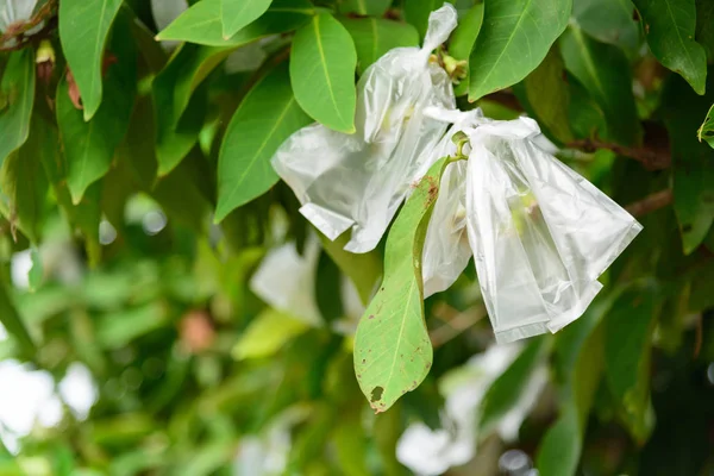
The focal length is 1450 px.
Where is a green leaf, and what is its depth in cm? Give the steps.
Position in the image: (398, 308)
Edges: (379, 411), (438, 161)
Size in the image = sqrt((438 - 379)^2 + (411 - 161)^2) = 257 px
True size ≈ 17.8 cm
Depth = focal length * true size / size in the image = 1450 * 17.8 / 257 = 100.4 cm
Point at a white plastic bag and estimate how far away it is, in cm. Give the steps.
Position in the image: (536, 232)
Edges: (507, 123), (562, 325)
Size in the image = sqrt((562 - 507)^2 + (325 - 123)^2) = 209 px
True size ≈ 15.2 cm
Depth = focal length * true size / size in the image = 1450 * 15.2 / 209 = 105.5 cm
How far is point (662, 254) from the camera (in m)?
1.37
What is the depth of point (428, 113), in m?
1.12
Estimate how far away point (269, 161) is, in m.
1.16
